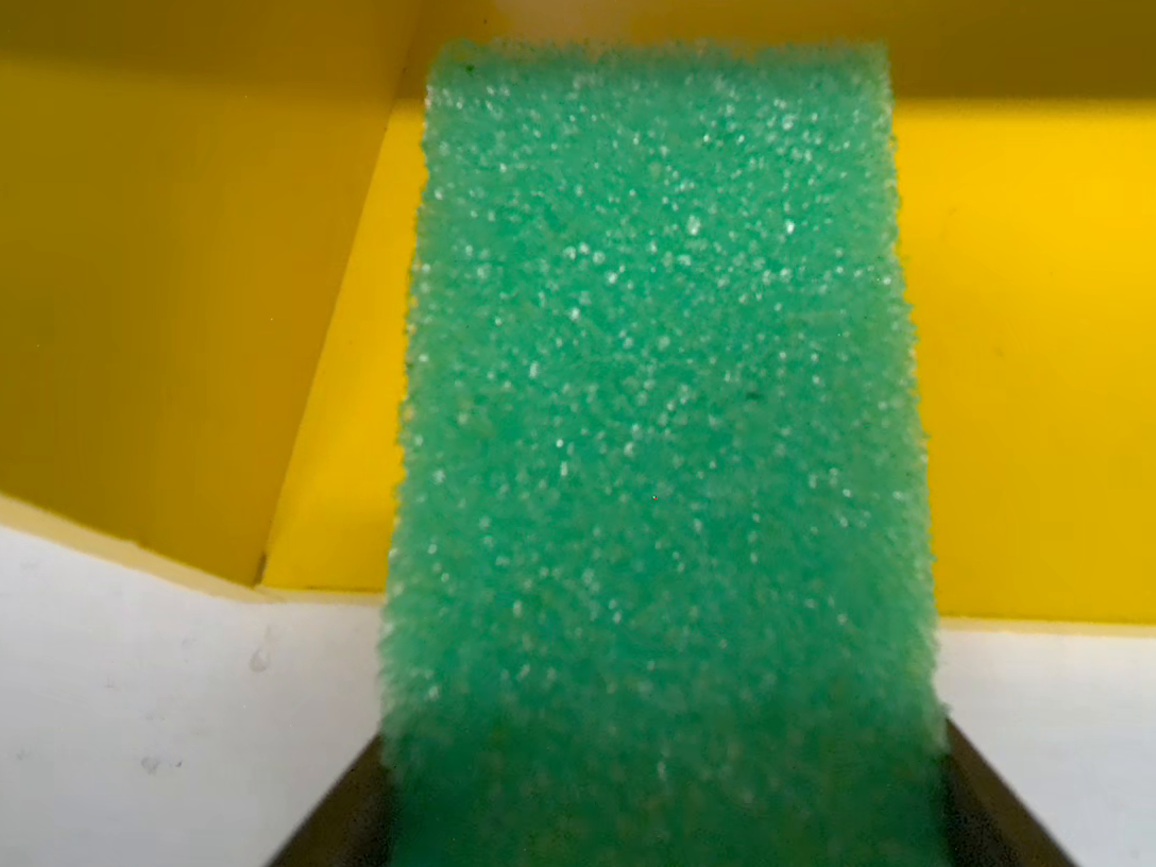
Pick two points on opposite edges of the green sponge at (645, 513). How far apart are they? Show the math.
Real size: about 6.5 cm
Edge pixels: (396, 513), (930, 513)
Size in the image = 930 - 396 = 534 px
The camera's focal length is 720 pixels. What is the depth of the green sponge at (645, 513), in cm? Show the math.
Depth = focal length * real size / size in the image = 720 * 6.5 / 534 = 8.8 cm
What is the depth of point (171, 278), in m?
0.107
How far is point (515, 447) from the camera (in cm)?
8.7
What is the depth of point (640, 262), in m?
0.094
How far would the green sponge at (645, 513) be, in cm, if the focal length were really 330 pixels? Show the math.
Depth = focal length * real size / size in the image = 330 * 6.5 / 534 = 4.0 cm
